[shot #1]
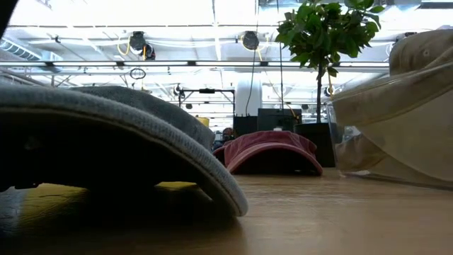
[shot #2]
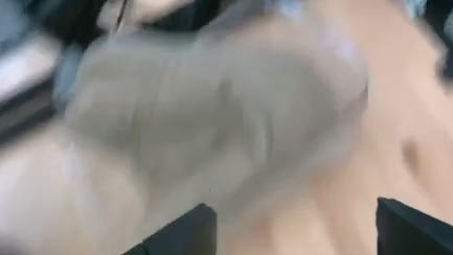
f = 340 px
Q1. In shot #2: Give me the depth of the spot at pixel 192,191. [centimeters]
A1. 25cm

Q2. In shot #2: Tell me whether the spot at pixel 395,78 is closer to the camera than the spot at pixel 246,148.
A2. nope

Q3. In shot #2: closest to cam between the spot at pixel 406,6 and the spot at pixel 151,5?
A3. the spot at pixel 406,6

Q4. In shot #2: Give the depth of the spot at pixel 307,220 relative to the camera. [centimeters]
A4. 30cm

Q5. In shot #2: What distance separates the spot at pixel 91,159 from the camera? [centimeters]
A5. 44cm

